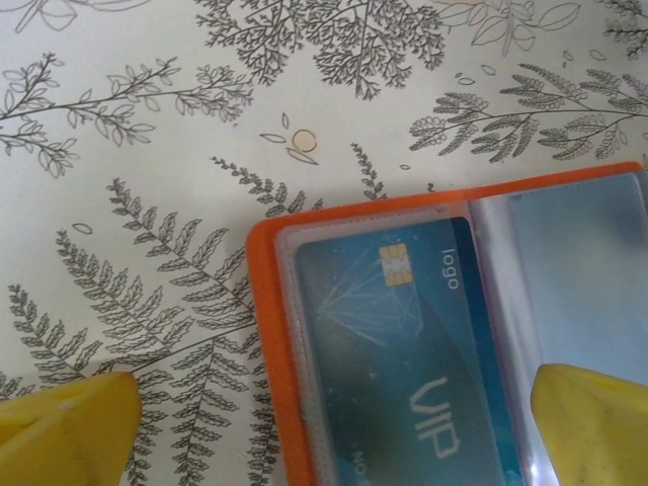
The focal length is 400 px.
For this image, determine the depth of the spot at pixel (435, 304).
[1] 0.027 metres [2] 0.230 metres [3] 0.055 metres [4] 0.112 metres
[4]
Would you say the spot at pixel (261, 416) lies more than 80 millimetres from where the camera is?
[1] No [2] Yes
[2]
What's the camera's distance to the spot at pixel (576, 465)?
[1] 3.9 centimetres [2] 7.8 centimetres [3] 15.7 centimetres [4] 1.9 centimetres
[2]
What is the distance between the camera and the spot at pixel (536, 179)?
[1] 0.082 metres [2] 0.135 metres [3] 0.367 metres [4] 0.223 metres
[2]
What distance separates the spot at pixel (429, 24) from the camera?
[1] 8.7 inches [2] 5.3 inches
[2]
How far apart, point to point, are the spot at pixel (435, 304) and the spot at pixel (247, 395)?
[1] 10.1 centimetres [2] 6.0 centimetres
[2]
